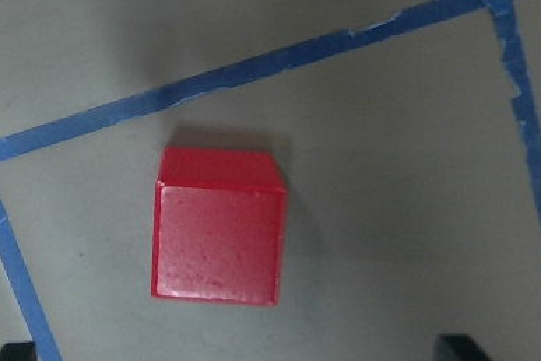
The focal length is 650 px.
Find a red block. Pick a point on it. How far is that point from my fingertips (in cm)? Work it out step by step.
Where the fingertips would meet: at (231, 352), depth ~ 16.0 cm
Red block: at (220, 197), depth ~ 23.9 cm
Forward = object depth - fingertip depth = 23.9 - 16.0 = 7.9 cm
Right of the fingertips ~ 0.2 cm
Down from the fingertips ~ -2.8 cm
Straight-line distance = sqrt(forward**2 + right**2 + down**2) = sqrt(7.9**2 + 0.2**2 + (-2.8)**2) = 8.4 cm
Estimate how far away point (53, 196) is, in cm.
28.7
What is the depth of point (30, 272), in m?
0.295
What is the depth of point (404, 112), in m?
0.274
